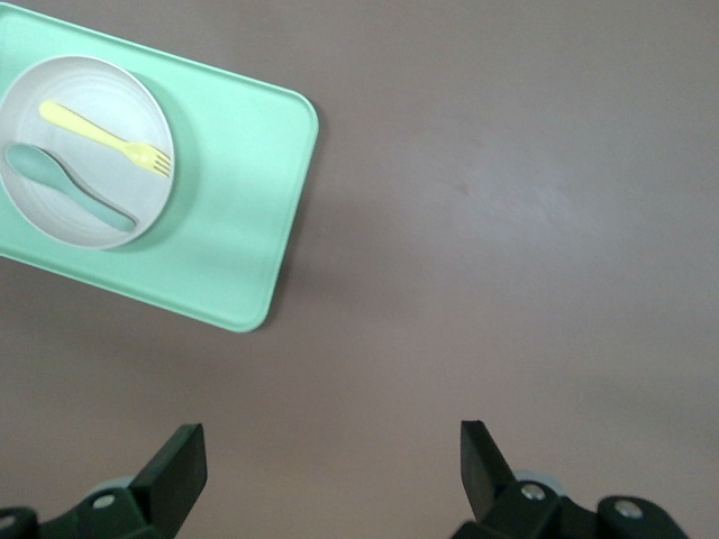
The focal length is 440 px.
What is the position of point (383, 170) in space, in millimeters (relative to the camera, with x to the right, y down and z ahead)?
(22, -105, 453)

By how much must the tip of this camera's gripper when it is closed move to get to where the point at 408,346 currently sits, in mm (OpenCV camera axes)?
(62, 23, 318)

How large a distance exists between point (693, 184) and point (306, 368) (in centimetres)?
44.6

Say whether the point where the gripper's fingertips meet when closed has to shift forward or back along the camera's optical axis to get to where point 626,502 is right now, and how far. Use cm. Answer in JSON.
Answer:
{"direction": "back", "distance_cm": 6.8}

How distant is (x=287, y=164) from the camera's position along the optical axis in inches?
18.09

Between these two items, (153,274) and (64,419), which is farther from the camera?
(64,419)

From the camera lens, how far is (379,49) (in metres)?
0.435

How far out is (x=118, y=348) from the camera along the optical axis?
51.3 cm

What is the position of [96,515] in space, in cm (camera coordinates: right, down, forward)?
(-6.1, 5.6, 9.8)

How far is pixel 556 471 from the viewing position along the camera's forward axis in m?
0.490

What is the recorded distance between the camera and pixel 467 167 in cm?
44.5

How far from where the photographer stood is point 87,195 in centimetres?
47.2

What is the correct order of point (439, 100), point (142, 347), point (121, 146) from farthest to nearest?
point (142, 347), point (121, 146), point (439, 100)

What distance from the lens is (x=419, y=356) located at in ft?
1.583

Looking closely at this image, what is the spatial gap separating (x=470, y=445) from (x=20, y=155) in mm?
549

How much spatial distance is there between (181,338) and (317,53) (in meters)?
0.348

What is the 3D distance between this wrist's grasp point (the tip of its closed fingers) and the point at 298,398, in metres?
0.356

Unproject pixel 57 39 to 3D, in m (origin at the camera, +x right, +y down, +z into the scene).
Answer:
(-0.325, -0.247, 0.460)

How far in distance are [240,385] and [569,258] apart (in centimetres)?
39.0

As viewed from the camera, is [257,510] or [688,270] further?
[257,510]

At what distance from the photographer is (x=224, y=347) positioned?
501mm

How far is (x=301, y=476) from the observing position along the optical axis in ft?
1.703

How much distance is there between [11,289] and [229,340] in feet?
0.893

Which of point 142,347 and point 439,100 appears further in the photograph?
point 142,347

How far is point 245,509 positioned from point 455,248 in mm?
407

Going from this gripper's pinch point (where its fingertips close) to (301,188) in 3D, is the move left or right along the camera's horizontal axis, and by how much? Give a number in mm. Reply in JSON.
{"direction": "left", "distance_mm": 54}

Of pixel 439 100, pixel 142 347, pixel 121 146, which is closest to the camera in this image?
pixel 439 100
